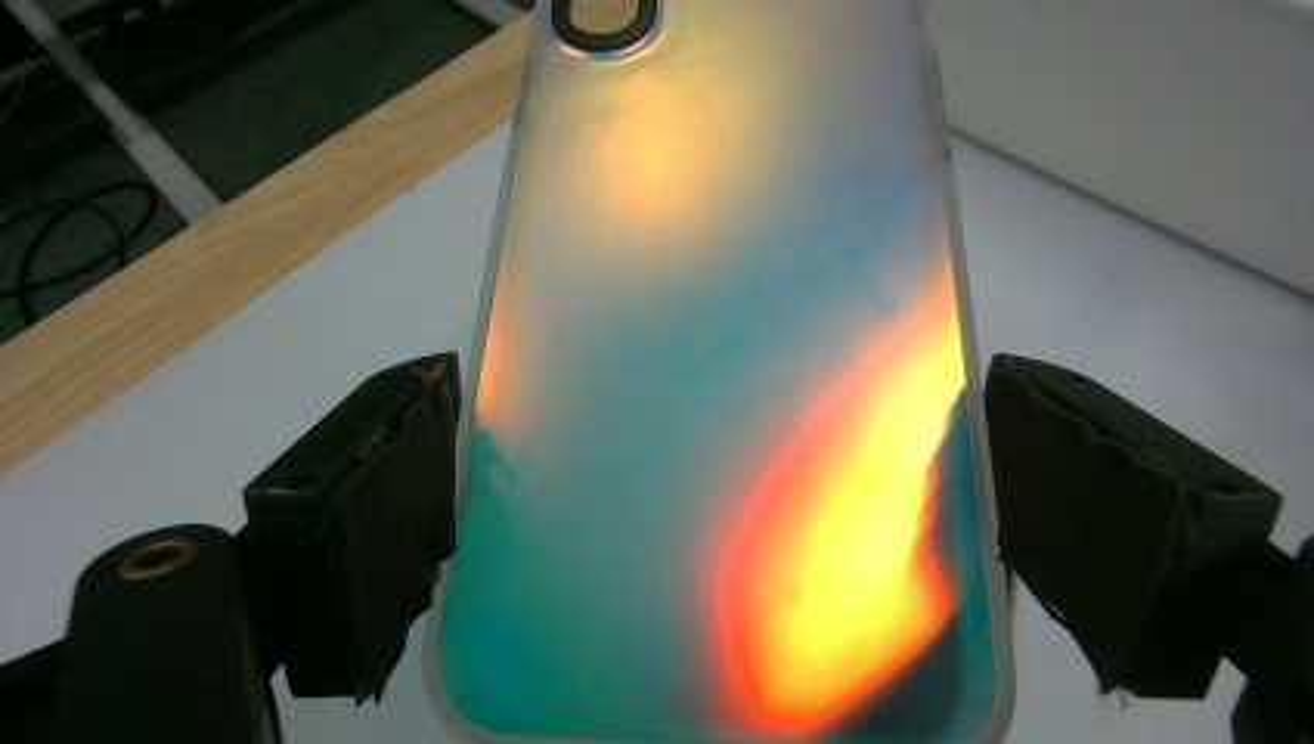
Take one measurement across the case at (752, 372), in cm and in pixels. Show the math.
True size ≈ 6.4 cm
Opposite edges: (478, 372), (974, 372)
Apparent size = 974 − 478 = 496 px
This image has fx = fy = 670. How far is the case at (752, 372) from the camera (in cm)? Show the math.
Depth = focal length × true size / apparent size = 670 × 6.4 / 496 = 8.6 cm
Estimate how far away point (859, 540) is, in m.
0.081
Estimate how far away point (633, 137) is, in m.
0.099
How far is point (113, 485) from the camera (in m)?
0.245
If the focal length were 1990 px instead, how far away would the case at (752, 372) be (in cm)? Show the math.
Depth = focal length × true size / apparent size = 1990 × 6.4 / 496 = 25.7 cm
